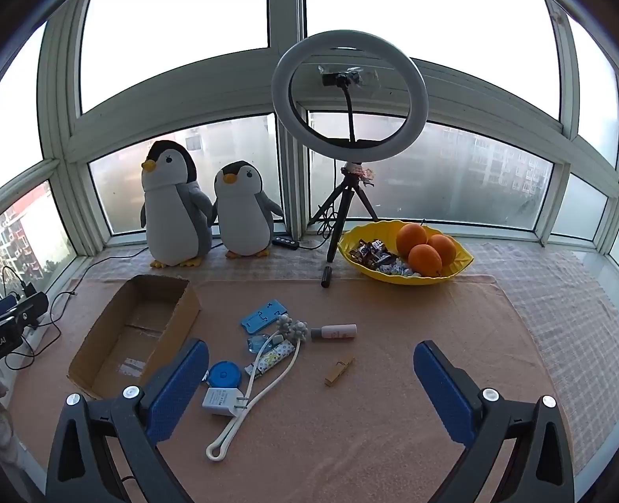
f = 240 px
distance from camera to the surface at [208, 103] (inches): 16.6
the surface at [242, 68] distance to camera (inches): 14.8
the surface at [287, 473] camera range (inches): 7.7
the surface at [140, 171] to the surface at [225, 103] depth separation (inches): 5.0
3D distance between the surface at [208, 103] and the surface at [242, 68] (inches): 4.1
